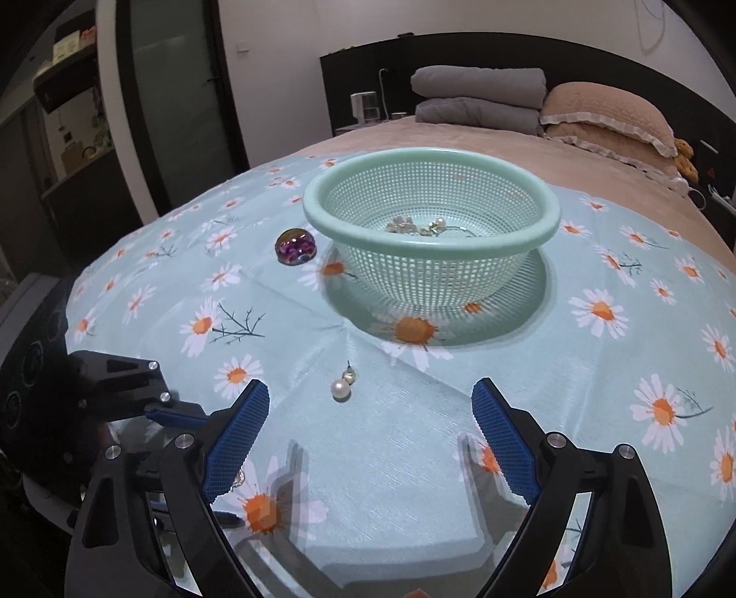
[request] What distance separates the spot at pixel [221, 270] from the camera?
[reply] Approximately 11.5 in.
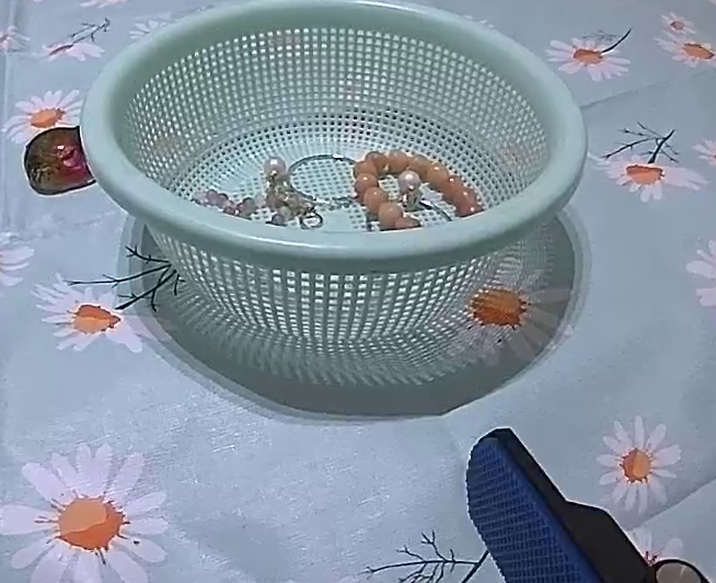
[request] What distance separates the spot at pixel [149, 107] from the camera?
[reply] Approximately 11.5 in.
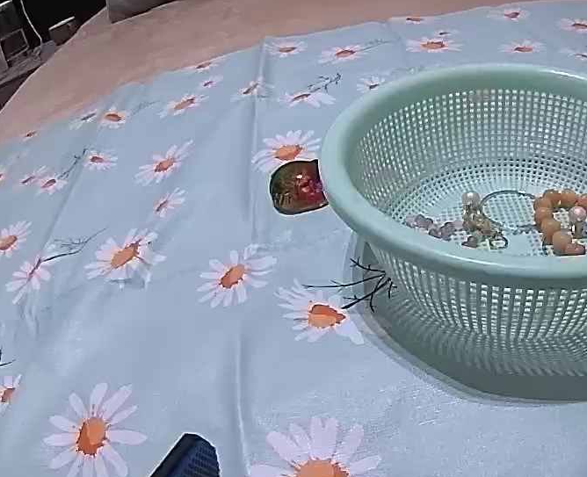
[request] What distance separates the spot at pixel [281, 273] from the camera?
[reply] Approximately 13.1 in.
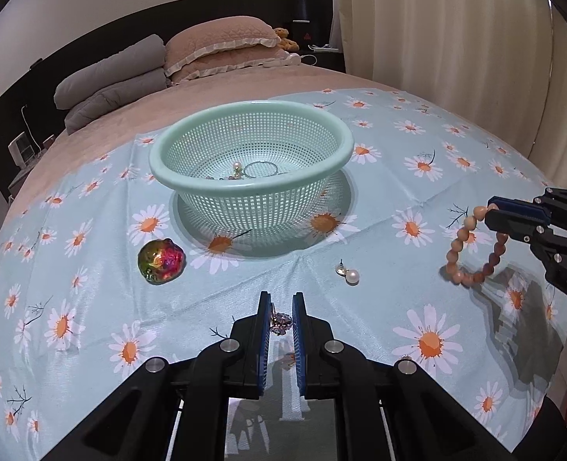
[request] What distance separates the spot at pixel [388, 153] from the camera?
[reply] Approximately 13.1 in.
